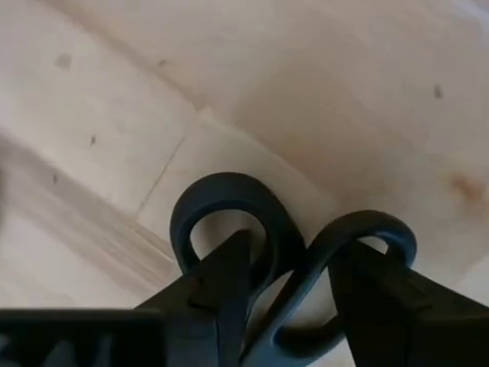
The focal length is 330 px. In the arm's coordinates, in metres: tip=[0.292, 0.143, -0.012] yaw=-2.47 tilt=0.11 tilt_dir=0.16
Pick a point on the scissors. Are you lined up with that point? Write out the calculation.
Scissors: at (280, 346)
Where the gripper would land: (288, 241)
Error right in the picture ≈ -0.002 m
Error up in the picture ≈ -0.027 m
Picture right, in the arm's axes = (cos(yaw), sin(yaw)) = (cos(-2.47), sin(-2.47)) = (-0.783, -0.622)
Picture up, in the arm's axes = (-sin(yaw), cos(yaw)) = (0.622, -0.783)
Move = error right · picture right + error up · picture up = -0.002 · (-0.783, -0.622) + (-0.027) · (0.622, -0.783) = (-0.015, 0.022) m
New position = tip + move = (0.292, 0.143) + (-0.015, 0.022) = (0.277, 0.165) m
Length of the move = √((-0.015)² + 0.022²) = 0.027 m
Lined up (within 0.02 m)? 0.027 ≥ 0.02, so no
